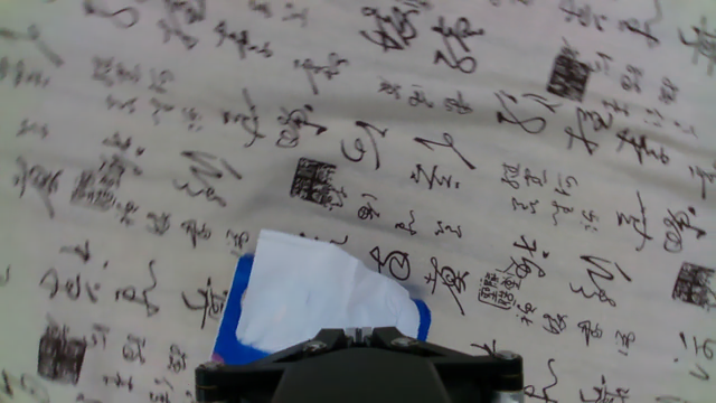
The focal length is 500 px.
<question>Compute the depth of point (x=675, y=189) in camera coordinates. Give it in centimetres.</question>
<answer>approximately 39.7 centimetres</answer>
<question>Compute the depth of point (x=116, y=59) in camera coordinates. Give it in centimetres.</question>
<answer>approximately 36.5 centimetres</answer>
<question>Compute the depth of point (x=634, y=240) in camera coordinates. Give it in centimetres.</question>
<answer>approximately 39.8 centimetres</answer>
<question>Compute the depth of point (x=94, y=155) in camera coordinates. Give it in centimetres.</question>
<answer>approximately 36.5 centimetres</answer>
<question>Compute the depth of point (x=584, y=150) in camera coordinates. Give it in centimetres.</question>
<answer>approximately 39.1 centimetres</answer>
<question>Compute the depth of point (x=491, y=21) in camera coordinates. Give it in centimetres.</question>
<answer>approximately 38.3 centimetres</answer>
